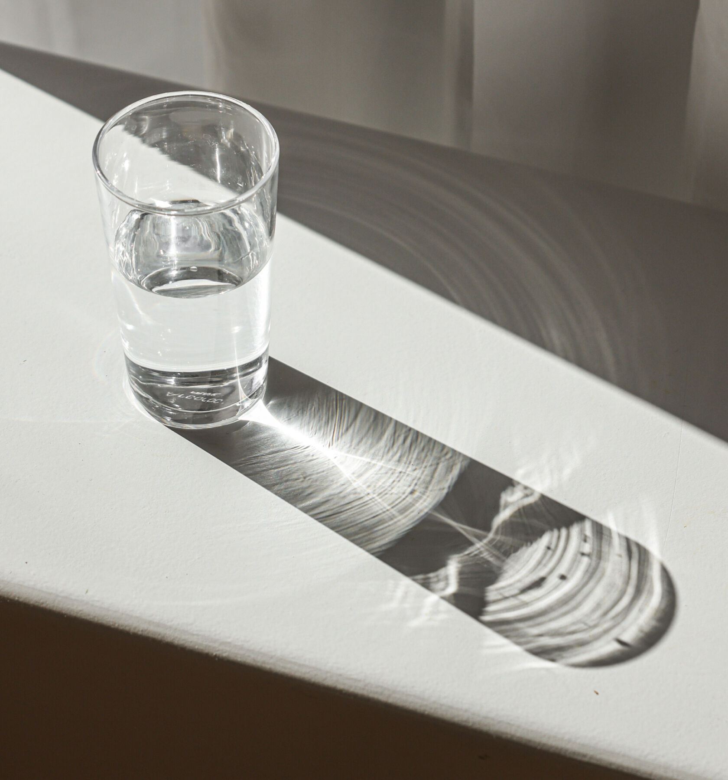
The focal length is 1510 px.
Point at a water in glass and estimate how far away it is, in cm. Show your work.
Pixel: (193, 311)
Edge pixels: (192, 203), (199, 425)
Apparent span = sqrt((199 - 192)^2 + (425 - 203)^2) = 222 px
Real span ≈ 9.9 cm
Distance from the camera = focal length * real span / apparent span = 1510 * 9.9 / 222 = 67.3 cm
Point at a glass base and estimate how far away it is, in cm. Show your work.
Pixel: (198, 393)
Edge pixels: (134, 396), (264, 390)
Apparent span = sqrt((264 - 134)^2 + (396 - 390)^2) = 130 px
Real span ≈ 5.9 cm
Distance from the camera = focal length * real span / apparent span = 1510 * 5.9 / 130 = 68.5 cm
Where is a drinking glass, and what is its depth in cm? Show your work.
Pixel: (191, 251)
Edge pixels: (182, 92), (200, 427)
Apparent span = sqrt((200 - 182)^2 + (427 - 92)^2) = 335 px
Real span ≈ 15.2 cm
Distance from the camera = focal length * real span / apparent span = 1510 * 15.2 / 335 = 68.5 cm
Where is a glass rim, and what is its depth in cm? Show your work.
Pixel: (197, 208)
Edge pixels: (91, 158), (278, 154)
Apparent span = sqrt((278 - 91)^2 + (158 - 154)^2) = 187 px
Real span ≈ 7.8 cm
Distance from the camera = focal length * real span / apparent span = 1510 * 7.8 / 187 = 63.0 cm
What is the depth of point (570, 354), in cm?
74.2
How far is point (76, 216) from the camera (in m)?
0.787
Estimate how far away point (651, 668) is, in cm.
62.9
